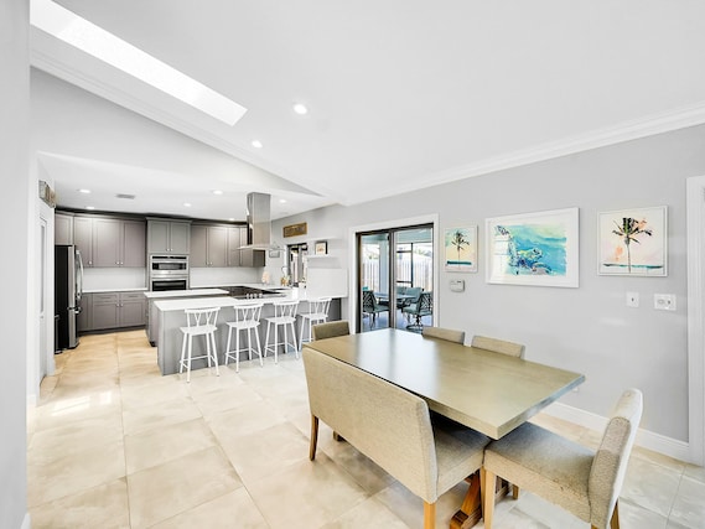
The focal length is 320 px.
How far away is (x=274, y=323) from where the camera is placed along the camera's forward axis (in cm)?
506

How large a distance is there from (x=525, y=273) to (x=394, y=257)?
2027mm

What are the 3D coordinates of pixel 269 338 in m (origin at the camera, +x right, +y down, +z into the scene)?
(-1.29, 1.17, 5.13)

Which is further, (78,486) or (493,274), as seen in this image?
(493,274)

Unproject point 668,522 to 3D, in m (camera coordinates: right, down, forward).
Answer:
(1.73, 1.40, 1.71)

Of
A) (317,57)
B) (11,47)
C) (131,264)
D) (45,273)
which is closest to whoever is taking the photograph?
(11,47)

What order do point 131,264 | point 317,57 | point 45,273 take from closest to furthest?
point 317,57, point 45,273, point 131,264

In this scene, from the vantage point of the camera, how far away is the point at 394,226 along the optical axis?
4.60 metres

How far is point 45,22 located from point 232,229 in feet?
18.1

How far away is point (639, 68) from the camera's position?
1977 mm

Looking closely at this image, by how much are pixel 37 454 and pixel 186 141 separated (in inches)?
133

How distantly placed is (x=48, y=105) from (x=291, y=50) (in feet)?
9.10

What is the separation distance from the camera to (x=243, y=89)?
3.02 meters

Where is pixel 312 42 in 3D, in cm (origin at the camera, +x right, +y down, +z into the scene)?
(-28, -160, 233)

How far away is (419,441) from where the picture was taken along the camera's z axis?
1444 mm

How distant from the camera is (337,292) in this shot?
5542 millimetres

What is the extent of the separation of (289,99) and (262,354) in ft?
11.8

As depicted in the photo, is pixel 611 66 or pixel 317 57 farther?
pixel 317 57

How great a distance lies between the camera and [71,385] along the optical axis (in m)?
3.80

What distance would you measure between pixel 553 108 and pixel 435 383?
89.2 inches

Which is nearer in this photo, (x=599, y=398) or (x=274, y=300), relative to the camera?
(x=599, y=398)

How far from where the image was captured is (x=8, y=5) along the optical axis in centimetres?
139

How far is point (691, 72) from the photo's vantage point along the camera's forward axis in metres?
1.93
